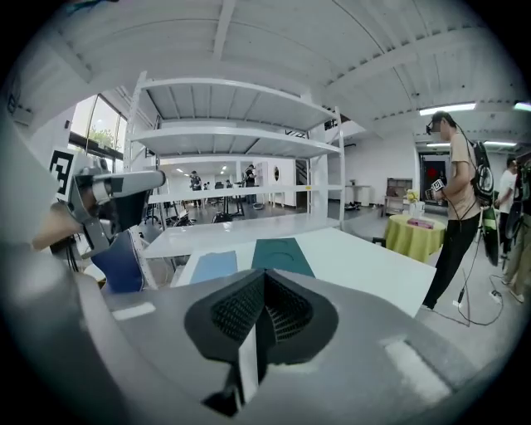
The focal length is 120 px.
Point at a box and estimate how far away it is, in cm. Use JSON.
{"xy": [282, 253], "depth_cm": 36.8}
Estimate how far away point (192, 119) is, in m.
1.105
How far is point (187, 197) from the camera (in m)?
0.713
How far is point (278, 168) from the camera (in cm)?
449.6
